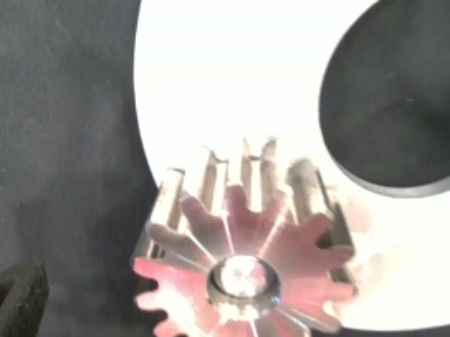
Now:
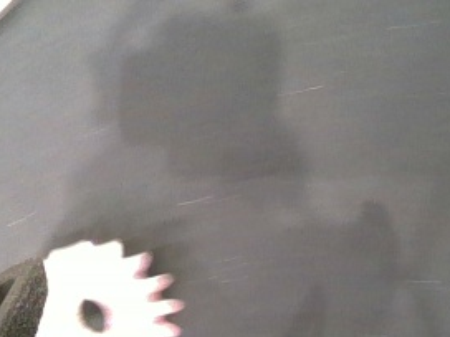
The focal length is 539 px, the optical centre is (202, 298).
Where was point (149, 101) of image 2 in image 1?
out of view
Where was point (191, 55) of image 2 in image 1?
out of view
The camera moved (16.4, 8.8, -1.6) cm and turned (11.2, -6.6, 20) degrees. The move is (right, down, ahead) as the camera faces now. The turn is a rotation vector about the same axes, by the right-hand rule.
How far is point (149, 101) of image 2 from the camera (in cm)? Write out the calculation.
Same point in image 1: out of view, so can't triangulate
Depth ≈ 17.9 cm
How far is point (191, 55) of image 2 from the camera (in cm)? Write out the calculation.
Same point in image 1: out of view, so can't triangulate
Depth ≈ 17.4 cm
